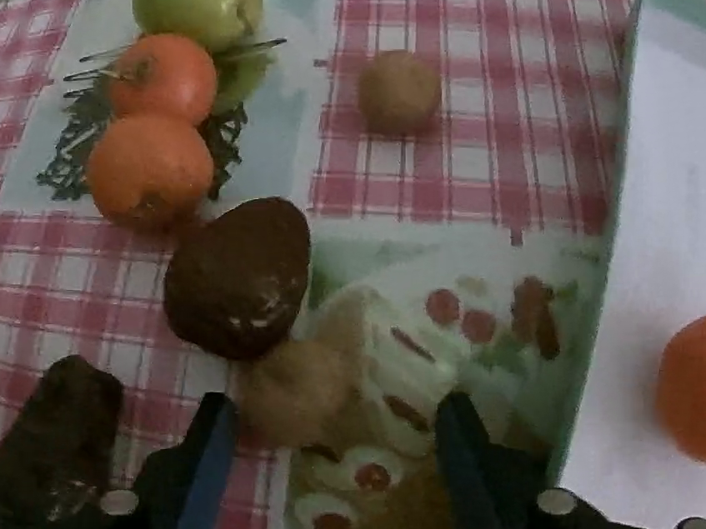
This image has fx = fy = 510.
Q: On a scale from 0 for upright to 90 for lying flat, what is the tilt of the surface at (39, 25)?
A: 90°
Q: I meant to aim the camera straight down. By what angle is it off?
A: 20°
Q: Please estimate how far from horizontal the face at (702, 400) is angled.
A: 49°
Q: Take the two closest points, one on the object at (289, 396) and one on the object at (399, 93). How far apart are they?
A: 2.7 in
